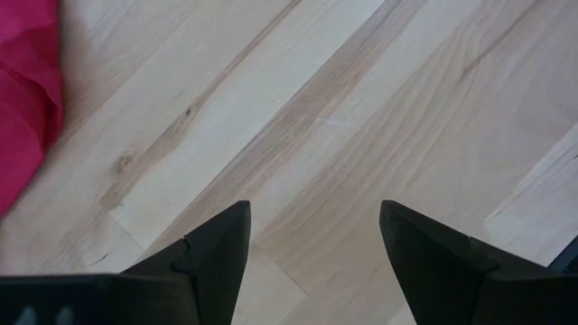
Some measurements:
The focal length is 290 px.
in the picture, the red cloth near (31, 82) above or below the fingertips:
above
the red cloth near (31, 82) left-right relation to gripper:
left
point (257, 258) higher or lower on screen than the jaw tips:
lower
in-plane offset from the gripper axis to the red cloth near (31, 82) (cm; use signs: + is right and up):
[-17.3, 4.2]
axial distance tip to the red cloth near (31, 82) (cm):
9.0
